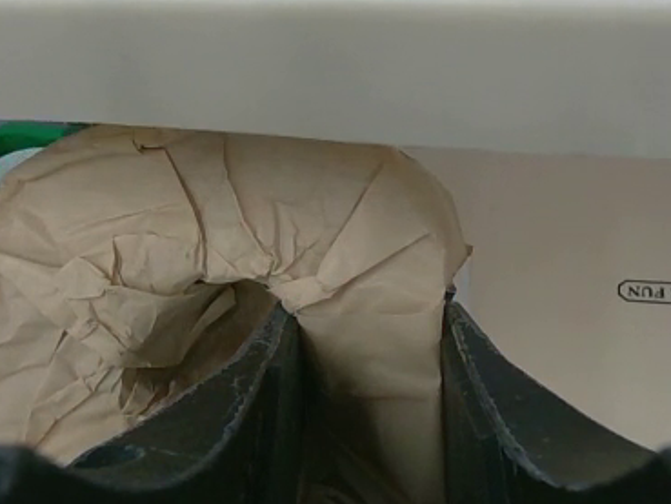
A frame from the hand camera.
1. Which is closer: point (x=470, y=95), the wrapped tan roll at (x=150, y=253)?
Point (x=470, y=95)
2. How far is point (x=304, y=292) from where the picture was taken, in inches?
4.9 inches
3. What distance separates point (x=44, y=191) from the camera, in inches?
5.2 inches
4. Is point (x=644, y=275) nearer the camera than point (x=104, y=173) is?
No
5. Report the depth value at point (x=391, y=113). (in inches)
3.3 inches
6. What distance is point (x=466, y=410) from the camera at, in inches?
3.6 inches
